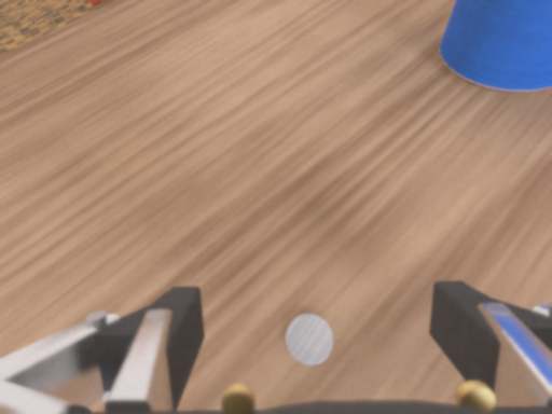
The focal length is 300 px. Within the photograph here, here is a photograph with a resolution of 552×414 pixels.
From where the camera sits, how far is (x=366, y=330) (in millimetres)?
114

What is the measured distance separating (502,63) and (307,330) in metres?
0.168

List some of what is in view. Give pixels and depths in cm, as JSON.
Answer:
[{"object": "coin", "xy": [309, 339], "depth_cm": 11.3}]

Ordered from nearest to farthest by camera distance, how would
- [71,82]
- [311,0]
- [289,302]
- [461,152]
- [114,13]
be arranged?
1. [289,302]
2. [461,152]
3. [71,82]
4. [311,0]
5. [114,13]

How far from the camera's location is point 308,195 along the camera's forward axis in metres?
0.149

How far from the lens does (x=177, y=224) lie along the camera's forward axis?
14.9cm

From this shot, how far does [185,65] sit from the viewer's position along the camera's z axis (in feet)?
0.729

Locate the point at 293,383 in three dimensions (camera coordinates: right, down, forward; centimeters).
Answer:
(0.6, 6.4, 10.8)

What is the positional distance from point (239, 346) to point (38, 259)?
0.112m

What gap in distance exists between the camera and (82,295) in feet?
0.441

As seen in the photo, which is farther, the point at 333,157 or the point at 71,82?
the point at 71,82

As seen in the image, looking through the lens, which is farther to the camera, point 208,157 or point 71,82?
point 71,82

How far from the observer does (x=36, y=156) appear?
187 mm

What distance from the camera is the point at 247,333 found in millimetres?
118

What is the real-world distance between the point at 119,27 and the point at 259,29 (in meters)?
0.131

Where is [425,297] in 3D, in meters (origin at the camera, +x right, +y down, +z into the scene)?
(0.059, 0.036, 0.118)

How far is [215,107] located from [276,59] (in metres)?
0.060

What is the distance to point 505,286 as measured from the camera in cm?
11.7
